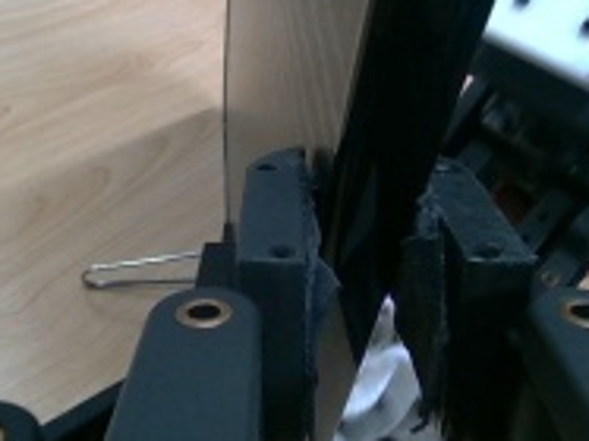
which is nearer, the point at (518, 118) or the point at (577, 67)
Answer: the point at (577, 67)
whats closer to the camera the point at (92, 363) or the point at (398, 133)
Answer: the point at (398, 133)
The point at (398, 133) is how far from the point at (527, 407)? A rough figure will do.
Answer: about 35 mm
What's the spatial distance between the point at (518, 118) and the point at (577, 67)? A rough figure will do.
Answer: about 48 mm
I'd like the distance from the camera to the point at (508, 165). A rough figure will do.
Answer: about 237 mm
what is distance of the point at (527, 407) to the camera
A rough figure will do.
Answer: about 78 mm
